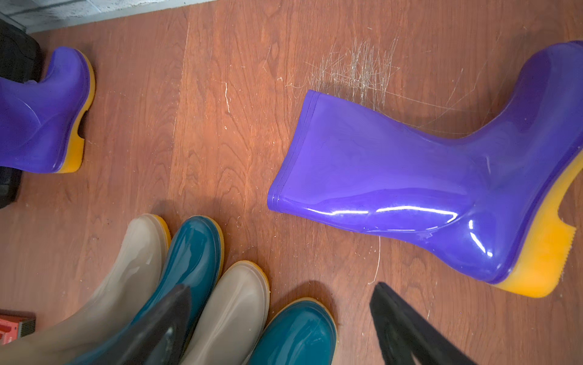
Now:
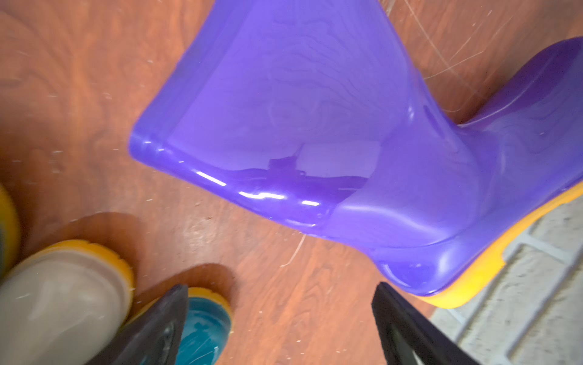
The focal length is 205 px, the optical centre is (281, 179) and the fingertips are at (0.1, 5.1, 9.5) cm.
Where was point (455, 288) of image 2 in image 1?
[526, 260]
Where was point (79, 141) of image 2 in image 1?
[246, 210]
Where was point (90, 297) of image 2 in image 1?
[251, 291]
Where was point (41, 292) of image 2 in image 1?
[230, 287]
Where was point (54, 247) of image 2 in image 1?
[236, 262]
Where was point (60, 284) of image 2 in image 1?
[238, 281]
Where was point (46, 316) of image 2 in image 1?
[234, 298]
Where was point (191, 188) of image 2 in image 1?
[295, 226]
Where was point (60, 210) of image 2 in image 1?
[238, 246]
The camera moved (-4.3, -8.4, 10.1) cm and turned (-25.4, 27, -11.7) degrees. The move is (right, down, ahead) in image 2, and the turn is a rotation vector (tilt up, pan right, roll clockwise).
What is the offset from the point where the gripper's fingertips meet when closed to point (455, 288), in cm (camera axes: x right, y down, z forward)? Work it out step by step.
Same point in image 1: (526, 260)
Lens distortion: small
Corrected for the turn = (526, 260) rotated by (25.4, -27, 11.7) degrees = (354, 179)
Disparity in y = 179 - 288 = -109 px
Pixels from centre = 179 - 179 = 0 px
Depth = (focal length × move down - pixels from centre × move ahead) / disparity = (205 × (-8.4) - 0 × 10.1) / (-109) = (-1722 - 0) / (-109) = -1722 / (-109) = 15.8 cm
Right of the camera ≈ 13.5 cm
Down from the camera ≈ 7.9 cm
Offset = (right, down, depth) - fingertips = (13.5, 7.9, 15.8) - (0.1, 5.1, 9.5) = (13.4, 2.8, 6.3) cm
Would closing now pinch that exact spot? no
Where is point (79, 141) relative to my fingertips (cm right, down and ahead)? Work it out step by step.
Same point in image 1: (246, 210)
Lens distortion: small, but non-square pixels can throw off triangulation
Estimated depth ≈ 14.0 cm
Right of the camera ≈ -13.8 cm
Down from the camera ≈ -2.4 cm
Offset = (right, down, depth) - fingertips = (-13.8, -2.4, 14.0) - (0.1, 5.1, 9.5) = (-13.9, -7.5, 4.5) cm
Would closing now pinch that exact spot? no
